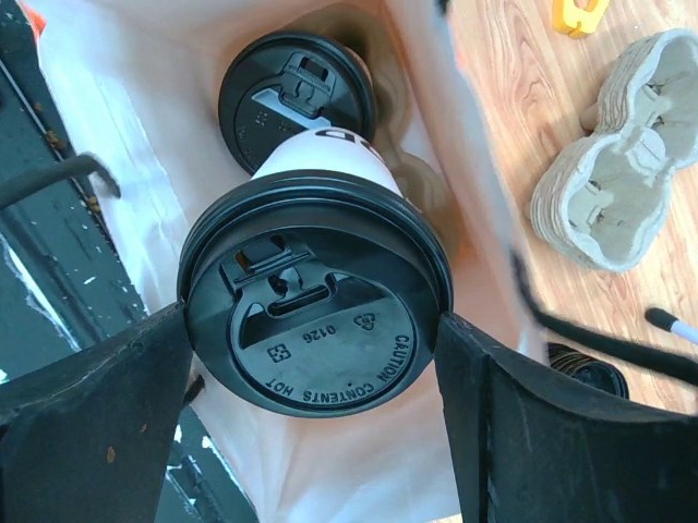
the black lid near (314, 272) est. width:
0.08 m
